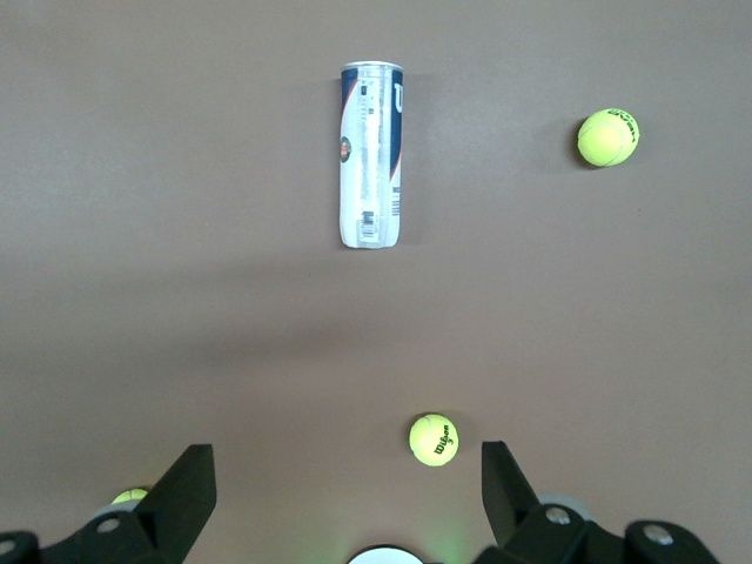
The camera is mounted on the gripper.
Operator: How long is the can at (371, 82)?
A) 339 millimeters
B) 209 millimeters
Robot: B) 209 millimeters
Operator: Planning a pinch grasp on the can at (371, 82): how wide is it?
A) 141 millimeters
B) 19 millimeters
C) 37 millimeters
D) 72 millimeters
Robot: D) 72 millimeters
